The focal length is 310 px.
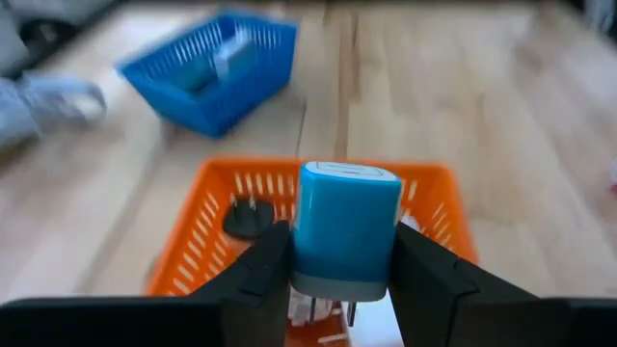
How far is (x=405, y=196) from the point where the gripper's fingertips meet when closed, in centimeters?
9.6

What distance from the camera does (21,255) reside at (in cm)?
22.1

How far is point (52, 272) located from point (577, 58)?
0.552m

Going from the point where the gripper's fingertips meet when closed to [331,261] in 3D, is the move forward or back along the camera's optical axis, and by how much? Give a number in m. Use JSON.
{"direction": "back", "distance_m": 0.029}

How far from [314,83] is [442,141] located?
15.4 cm

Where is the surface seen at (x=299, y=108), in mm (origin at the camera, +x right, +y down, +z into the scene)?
(-12, -70, 323)

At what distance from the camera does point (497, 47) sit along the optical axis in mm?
389

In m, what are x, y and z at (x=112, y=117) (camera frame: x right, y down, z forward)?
(-0.212, -0.063, 0.330)

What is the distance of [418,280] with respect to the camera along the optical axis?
0.074 metres

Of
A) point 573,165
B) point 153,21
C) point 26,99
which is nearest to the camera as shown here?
point 573,165

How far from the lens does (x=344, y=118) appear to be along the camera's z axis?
0.309 meters

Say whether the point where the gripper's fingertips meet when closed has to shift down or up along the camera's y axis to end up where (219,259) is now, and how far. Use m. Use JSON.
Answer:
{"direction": "down", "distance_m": 0.033}

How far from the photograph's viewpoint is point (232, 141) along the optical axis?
294mm

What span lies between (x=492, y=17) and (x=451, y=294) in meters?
0.517

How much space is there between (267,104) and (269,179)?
0.394ft

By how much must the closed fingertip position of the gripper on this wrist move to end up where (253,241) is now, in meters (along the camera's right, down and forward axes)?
(-0.045, 0.020, 0.076)

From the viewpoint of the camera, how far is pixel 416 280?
0.075 m

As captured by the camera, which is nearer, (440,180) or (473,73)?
(440,180)

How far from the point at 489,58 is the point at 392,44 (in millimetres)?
117

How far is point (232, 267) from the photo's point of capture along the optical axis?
0.070m

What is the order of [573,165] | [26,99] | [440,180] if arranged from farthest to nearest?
[26,99], [573,165], [440,180]

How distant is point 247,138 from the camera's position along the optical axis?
296 millimetres

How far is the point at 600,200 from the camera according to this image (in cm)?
22.6

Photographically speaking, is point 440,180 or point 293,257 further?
point 440,180

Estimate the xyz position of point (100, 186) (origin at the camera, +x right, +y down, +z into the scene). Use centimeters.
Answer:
(-18.0, 0.8, 26.4)

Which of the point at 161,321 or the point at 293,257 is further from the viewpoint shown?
the point at 293,257

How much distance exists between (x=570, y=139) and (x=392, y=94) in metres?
0.163
